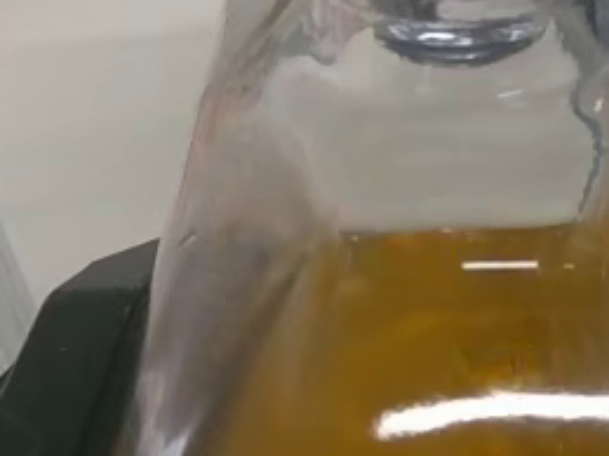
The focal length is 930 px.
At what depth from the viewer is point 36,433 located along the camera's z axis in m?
0.07

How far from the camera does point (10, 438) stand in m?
0.07

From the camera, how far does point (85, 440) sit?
6.5 cm

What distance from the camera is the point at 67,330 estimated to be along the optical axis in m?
0.08

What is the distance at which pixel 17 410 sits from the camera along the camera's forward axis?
2.64 inches
